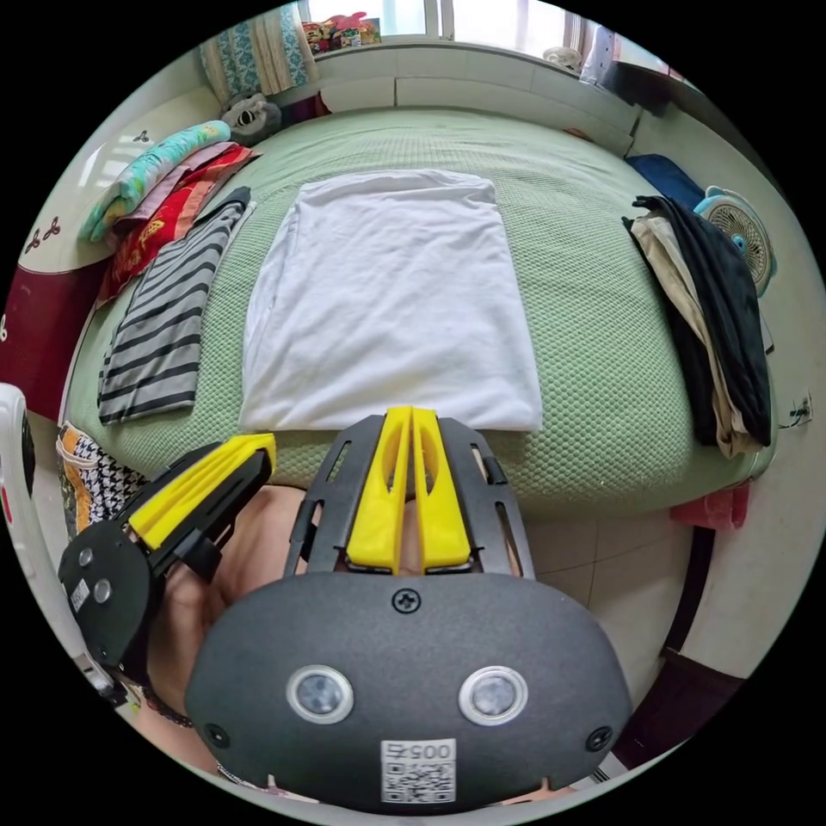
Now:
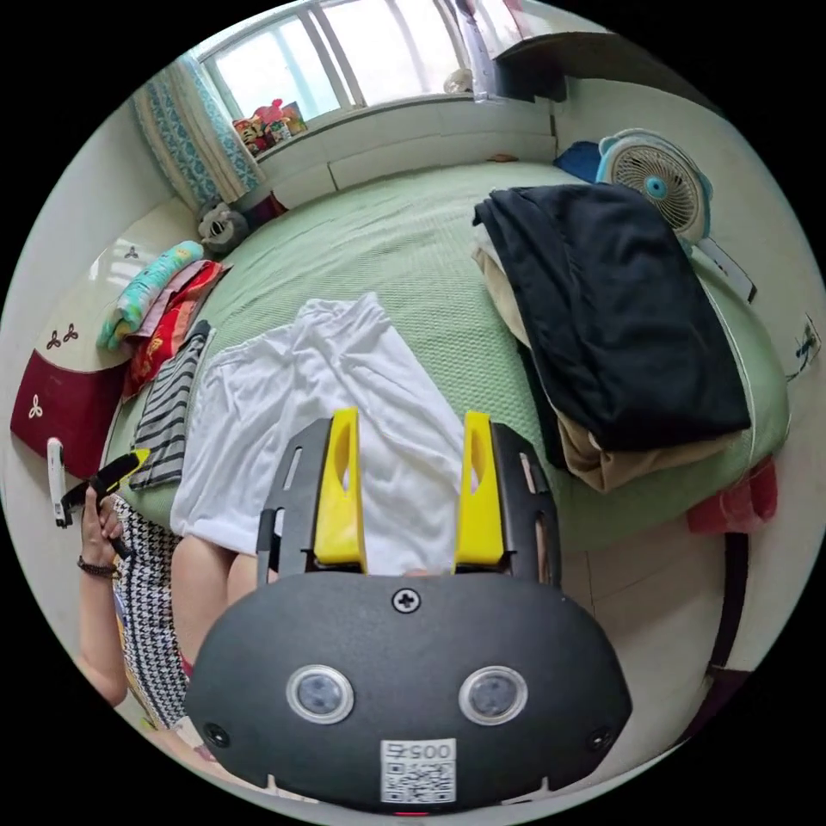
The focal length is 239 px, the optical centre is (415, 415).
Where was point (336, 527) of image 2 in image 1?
moved
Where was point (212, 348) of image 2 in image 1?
[254, 223]
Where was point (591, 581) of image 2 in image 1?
[597, 545]
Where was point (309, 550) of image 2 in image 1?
on the gripper
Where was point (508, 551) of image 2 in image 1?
on the gripper
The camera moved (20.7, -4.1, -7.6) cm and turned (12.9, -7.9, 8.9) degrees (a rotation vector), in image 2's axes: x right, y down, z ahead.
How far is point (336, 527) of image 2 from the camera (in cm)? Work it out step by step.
In image 1: it moved, so can't triangulate
Depth ≈ 6.5 cm
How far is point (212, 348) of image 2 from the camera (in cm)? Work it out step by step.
In image 1: (254, 223)
Lens distortion: too large to triangulate
Depth ≈ 40.8 cm
